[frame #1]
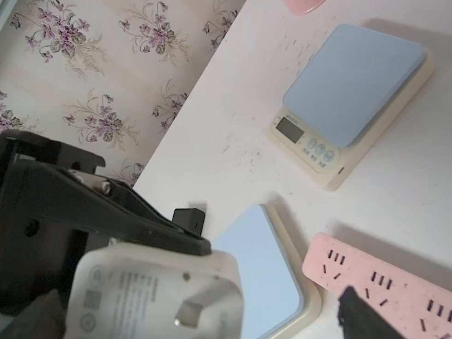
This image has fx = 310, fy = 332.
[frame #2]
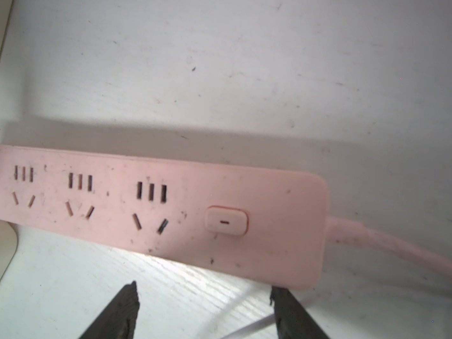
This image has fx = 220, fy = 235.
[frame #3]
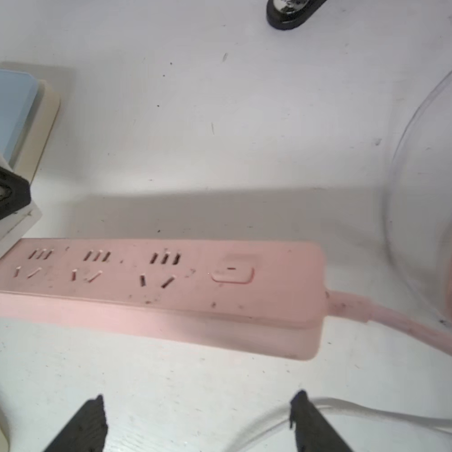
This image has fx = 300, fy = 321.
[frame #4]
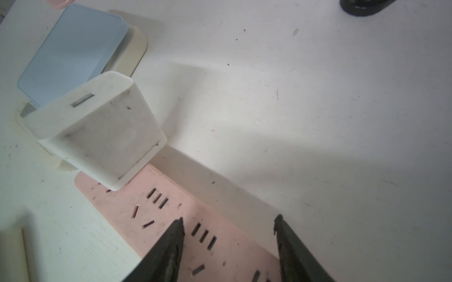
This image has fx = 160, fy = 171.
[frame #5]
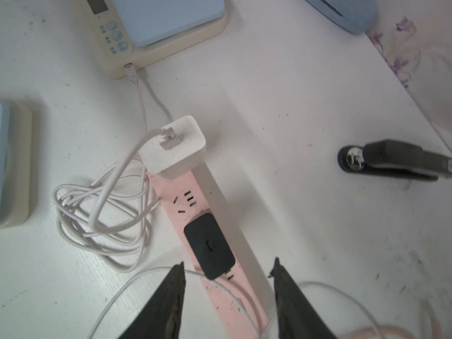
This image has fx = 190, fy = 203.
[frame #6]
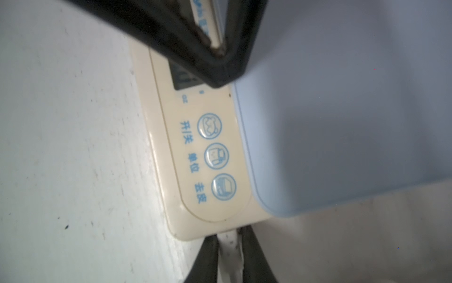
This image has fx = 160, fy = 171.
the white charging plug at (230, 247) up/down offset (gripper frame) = Down: 0.008 metres
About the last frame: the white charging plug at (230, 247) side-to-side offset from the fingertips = Right: 0.001 metres
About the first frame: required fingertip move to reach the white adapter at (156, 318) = Left: 0.013 metres, then down: 0.004 metres, then forward: 0.002 metres
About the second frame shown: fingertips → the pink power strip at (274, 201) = 0.051 metres
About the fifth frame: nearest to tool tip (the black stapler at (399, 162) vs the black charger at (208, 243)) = The black charger
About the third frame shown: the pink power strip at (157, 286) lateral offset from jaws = Left: 0.018 metres
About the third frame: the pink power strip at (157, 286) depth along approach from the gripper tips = 0.058 metres
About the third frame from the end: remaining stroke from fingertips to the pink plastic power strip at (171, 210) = 0.011 metres
